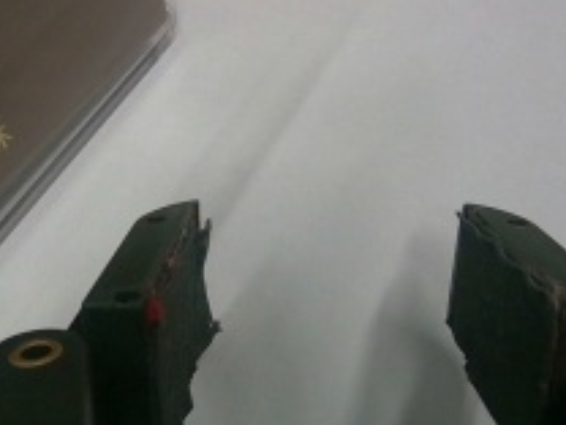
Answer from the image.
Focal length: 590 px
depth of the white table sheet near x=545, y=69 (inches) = 6
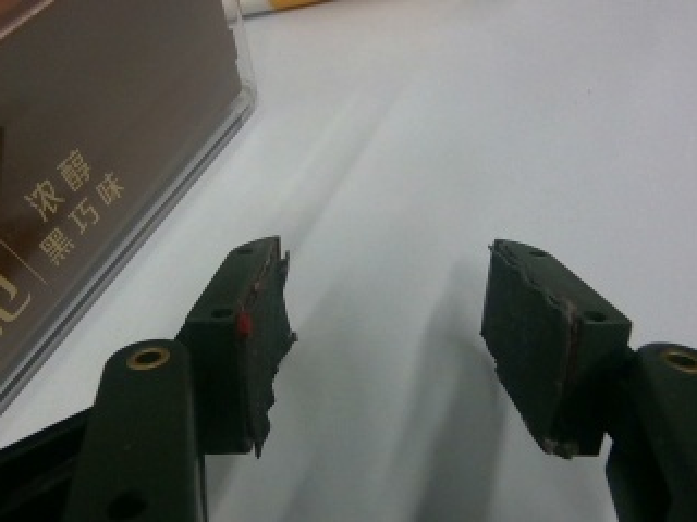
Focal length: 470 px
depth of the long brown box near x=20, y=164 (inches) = 3
